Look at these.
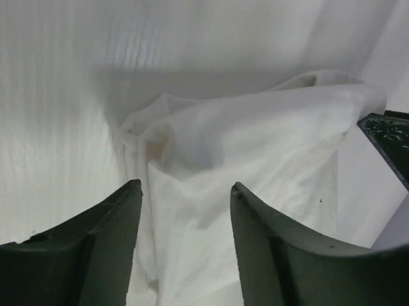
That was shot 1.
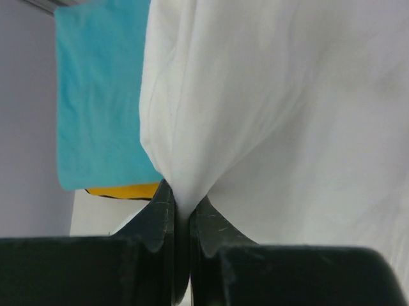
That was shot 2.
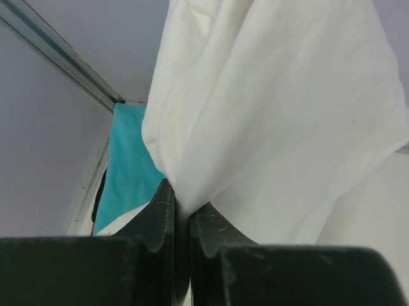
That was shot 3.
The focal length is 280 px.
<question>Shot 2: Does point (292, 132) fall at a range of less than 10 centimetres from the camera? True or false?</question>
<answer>False</answer>
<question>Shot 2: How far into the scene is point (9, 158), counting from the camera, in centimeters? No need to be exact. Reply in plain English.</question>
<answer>The distance between the camera and point (9, 158) comes out to 41 centimetres.</answer>
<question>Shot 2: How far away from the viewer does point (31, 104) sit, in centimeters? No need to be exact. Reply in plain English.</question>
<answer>Judging by eye, point (31, 104) is 42 centimetres from the camera.</answer>
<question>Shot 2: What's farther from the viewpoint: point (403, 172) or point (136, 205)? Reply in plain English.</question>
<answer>For point (403, 172) versus point (136, 205), the deeper object is point (136, 205).</answer>
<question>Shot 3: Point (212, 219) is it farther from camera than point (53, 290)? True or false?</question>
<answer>True</answer>
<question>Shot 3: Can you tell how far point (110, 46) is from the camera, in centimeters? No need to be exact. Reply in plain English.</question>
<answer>The distance between the camera and point (110, 46) comes out to 38 centimetres.</answer>
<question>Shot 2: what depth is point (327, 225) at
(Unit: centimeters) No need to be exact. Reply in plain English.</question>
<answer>Along the camera's viewing axis, point (327, 225) is 24 centimetres out.</answer>
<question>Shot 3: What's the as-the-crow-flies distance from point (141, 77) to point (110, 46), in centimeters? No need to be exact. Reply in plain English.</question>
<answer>Measured point to point, point (141, 77) and point (110, 46) are 7 centimetres apart.</answer>
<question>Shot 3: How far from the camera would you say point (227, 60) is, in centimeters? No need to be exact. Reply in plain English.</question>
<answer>The range from the camera to point (227, 60) is 11 centimetres.</answer>
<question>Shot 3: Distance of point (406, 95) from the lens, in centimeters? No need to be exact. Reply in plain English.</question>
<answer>The depth of point (406, 95) is 29 centimetres.</answer>
